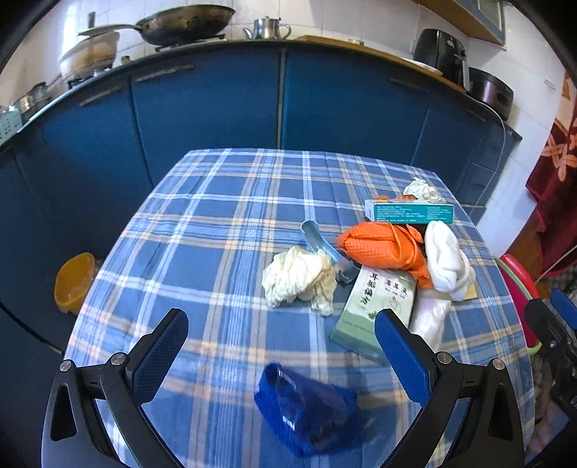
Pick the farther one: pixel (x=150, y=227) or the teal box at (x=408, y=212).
Pixel (x=150, y=227) sits farther back.

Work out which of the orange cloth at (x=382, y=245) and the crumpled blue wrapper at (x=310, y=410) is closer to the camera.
The crumpled blue wrapper is in front.

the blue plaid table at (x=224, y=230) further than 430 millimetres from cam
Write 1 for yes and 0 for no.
0

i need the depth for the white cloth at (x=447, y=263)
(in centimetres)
The depth is 13.8 centimetres.

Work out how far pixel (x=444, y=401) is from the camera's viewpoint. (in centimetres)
Roughly 4.1 centimetres from the viewpoint.

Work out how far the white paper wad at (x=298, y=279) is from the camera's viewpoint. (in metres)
I'd say 0.162 metres.

